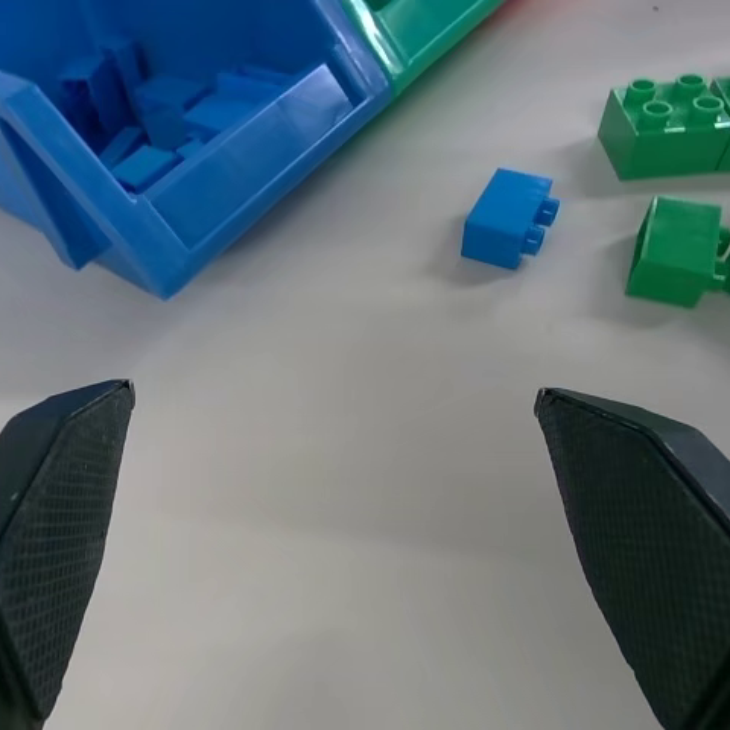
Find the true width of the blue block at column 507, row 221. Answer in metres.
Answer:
Just about 0.024 m.
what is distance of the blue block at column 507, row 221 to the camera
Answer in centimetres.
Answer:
19.2 cm from the camera.
